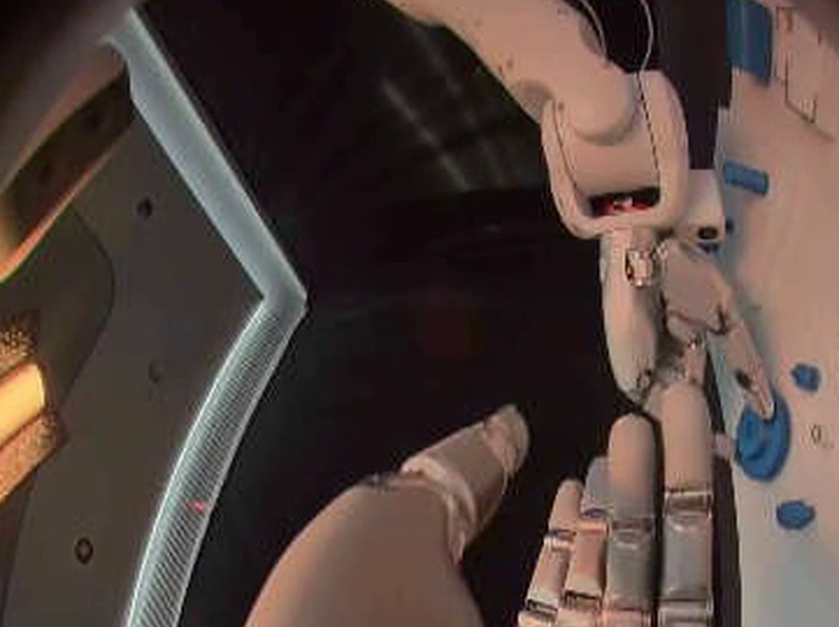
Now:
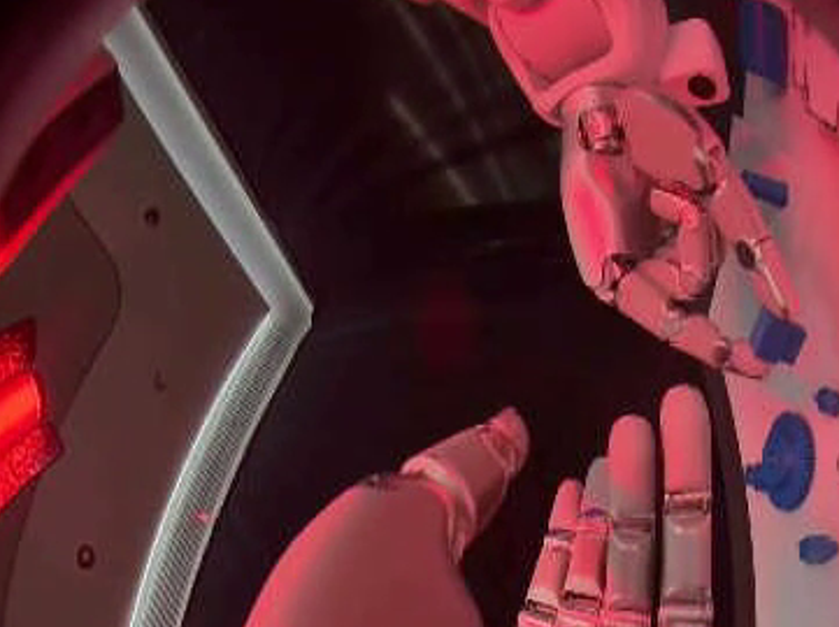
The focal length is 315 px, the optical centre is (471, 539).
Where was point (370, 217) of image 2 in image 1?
[365, 204]
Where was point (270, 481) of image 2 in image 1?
[267, 469]
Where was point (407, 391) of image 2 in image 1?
[403, 377]
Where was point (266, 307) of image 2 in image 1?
[260, 295]
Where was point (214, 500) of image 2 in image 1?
[212, 488]
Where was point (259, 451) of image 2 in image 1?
[255, 439]
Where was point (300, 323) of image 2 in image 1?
[295, 311]
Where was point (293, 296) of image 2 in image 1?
[288, 284]
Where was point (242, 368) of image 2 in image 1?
[238, 357]
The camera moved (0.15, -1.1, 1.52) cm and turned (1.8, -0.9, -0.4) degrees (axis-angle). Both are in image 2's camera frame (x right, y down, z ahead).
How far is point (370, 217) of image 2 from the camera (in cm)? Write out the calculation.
In image 1: (365, 204)
Lens distortion: too large to triangulate
Depth by eye ≈ 121.0 cm
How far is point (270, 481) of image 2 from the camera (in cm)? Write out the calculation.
In image 1: (267, 469)
Lens distortion: too large to triangulate
Depth by eye ≈ 104.9 cm
